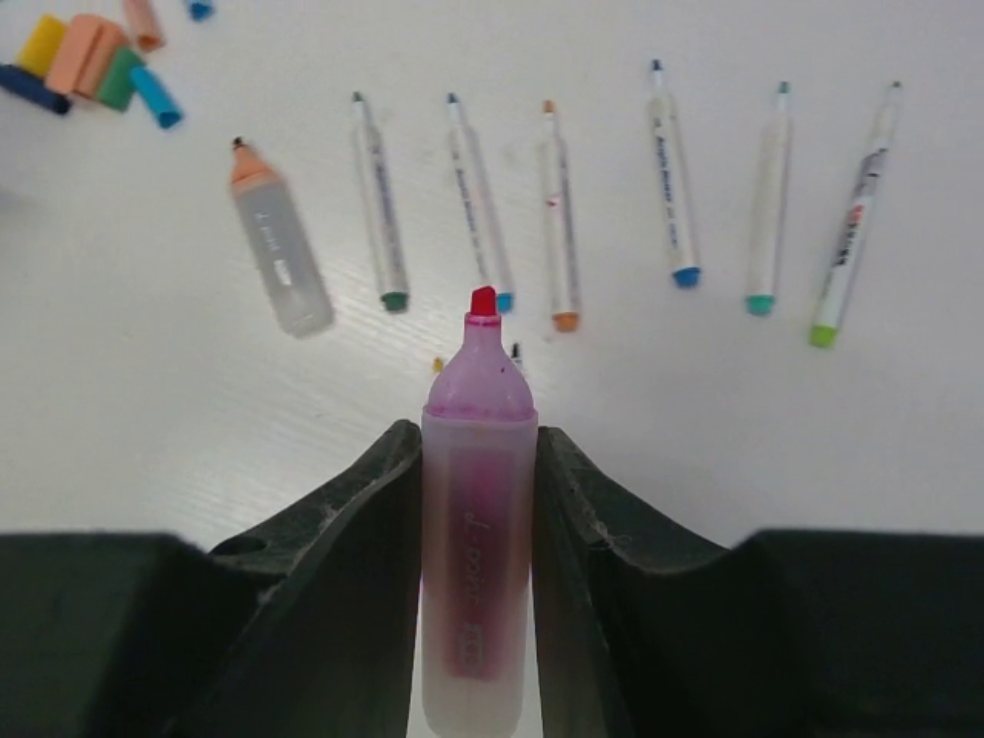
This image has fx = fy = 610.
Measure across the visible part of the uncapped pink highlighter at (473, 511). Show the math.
True size ≈ 1.6 cm
Opposite edges: (424, 511), (533, 512)
Size in pixels = √((533 − 424)² + (512 − 511)²) = 109 px
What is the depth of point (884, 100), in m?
0.28
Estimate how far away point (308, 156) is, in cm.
30.2
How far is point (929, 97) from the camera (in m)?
0.28
